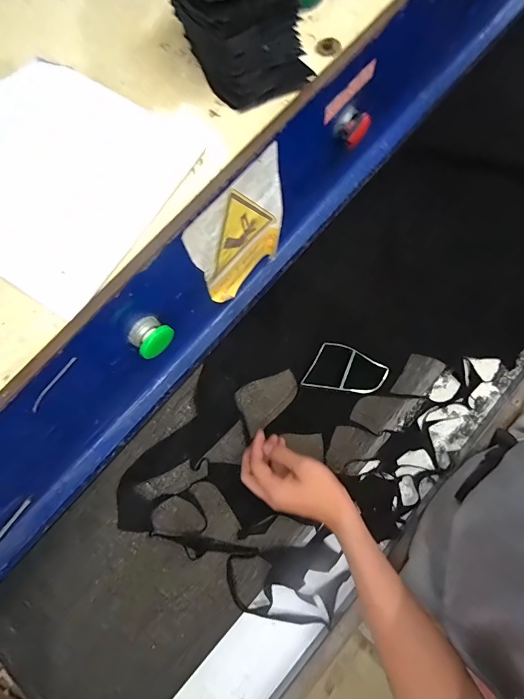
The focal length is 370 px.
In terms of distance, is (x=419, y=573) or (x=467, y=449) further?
(x=467, y=449)

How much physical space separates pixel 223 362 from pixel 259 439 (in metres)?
0.14

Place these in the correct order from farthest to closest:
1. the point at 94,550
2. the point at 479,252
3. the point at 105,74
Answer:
the point at 479,252, the point at 94,550, the point at 105,74

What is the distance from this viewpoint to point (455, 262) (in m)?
0.64

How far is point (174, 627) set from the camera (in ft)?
1.64

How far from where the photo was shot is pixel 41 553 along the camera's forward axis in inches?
21.01

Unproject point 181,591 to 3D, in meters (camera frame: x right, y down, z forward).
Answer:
(-0.111, 0.332, 0.511)

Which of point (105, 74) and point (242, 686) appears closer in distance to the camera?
point (105, 74)

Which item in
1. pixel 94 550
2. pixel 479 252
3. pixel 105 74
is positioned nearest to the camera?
pixel 105 74

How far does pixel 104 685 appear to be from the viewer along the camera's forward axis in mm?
495

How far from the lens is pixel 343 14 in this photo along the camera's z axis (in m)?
0.37

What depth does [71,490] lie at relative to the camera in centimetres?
46.5

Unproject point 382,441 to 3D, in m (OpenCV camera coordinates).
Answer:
(0.175, 0.134, 0.544)

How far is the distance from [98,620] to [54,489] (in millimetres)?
211

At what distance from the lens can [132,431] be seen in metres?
0.49

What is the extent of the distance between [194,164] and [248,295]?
0.20 metres

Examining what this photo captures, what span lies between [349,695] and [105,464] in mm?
1402

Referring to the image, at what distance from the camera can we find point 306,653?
0.50m

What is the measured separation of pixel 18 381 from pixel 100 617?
1.335 feet

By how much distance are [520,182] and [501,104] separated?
15.1 cm

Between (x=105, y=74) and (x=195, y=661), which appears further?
(x=195, y=661)

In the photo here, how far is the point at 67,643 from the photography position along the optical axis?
1.685 ft

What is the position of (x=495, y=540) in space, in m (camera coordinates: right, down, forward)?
(0.201, 0.165, 0.322)
